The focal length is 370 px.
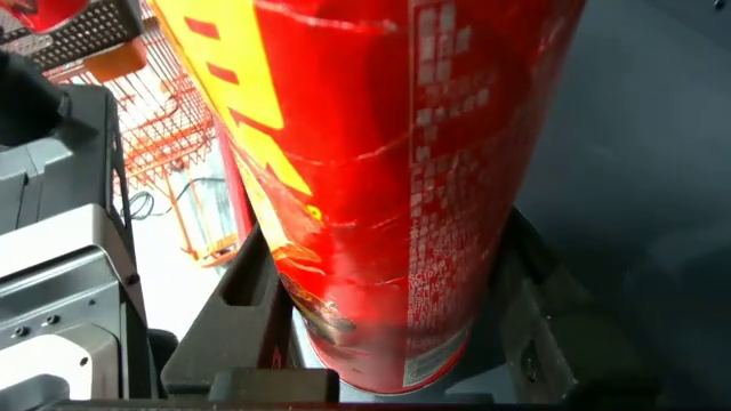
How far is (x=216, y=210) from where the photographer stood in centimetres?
132.6

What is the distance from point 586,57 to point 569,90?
0.04 m

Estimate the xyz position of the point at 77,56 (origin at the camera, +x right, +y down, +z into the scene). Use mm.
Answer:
(-436, -224, 562)

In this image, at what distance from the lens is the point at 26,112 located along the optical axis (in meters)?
0.39

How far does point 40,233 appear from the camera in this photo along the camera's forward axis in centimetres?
34.8

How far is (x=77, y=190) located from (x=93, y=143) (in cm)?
6.5

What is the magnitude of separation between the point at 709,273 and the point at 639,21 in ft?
0.62

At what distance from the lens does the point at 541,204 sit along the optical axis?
0.20m

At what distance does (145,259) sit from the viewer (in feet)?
4.03

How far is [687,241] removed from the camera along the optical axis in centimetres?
18.1

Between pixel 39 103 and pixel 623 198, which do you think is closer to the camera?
pixel 623 198

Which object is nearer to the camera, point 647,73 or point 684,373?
point 684,373

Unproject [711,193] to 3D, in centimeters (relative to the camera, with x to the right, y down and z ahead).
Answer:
(17.8, -0.5, 19.1)

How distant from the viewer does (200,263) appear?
3.919 feet

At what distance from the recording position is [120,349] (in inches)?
12.24

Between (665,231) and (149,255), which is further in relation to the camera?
(149,255)

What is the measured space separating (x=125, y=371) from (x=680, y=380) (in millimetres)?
359
